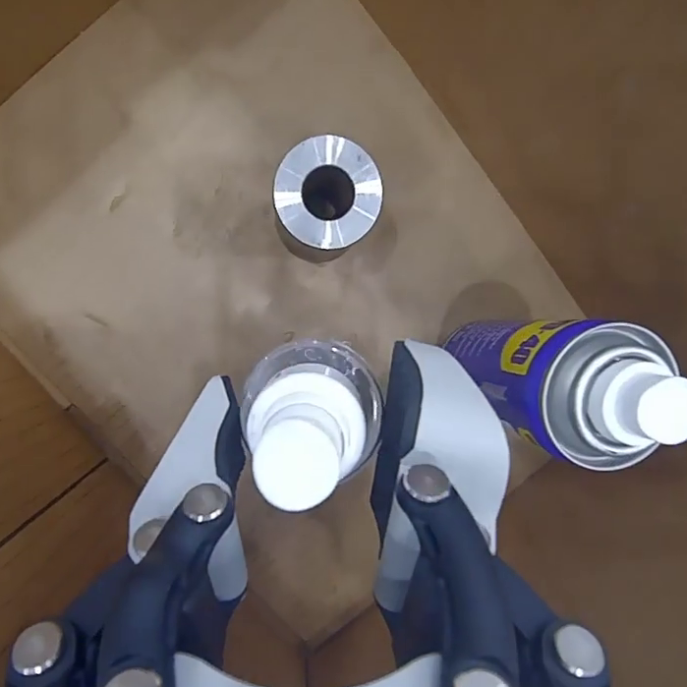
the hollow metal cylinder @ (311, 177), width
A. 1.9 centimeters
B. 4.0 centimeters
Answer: B.
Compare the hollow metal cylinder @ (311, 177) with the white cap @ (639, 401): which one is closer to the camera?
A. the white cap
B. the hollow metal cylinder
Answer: A.
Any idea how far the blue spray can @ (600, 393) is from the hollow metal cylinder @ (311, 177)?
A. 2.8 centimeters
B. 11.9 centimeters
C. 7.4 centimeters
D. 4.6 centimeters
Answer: B.
